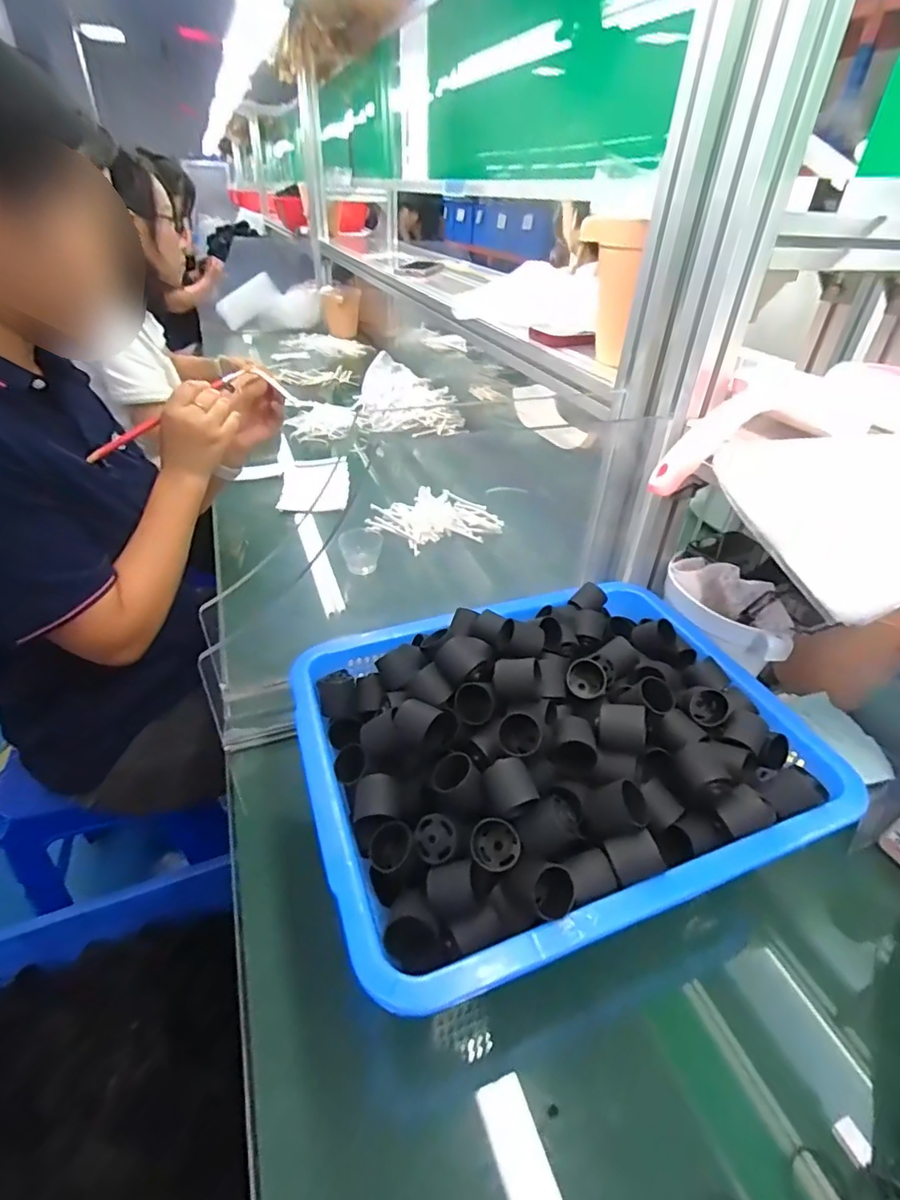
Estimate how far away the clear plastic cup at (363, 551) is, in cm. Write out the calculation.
Endpoints: (360, 527), (360, 576)
Real size ≈ 7.6 cm
Size in pixels = 576 - 527 = 49 px
Focal length ≈ 540 px
Distance = focal length · real size / size in pixels = 540 · 7.6 / 49 = 83.8 cm
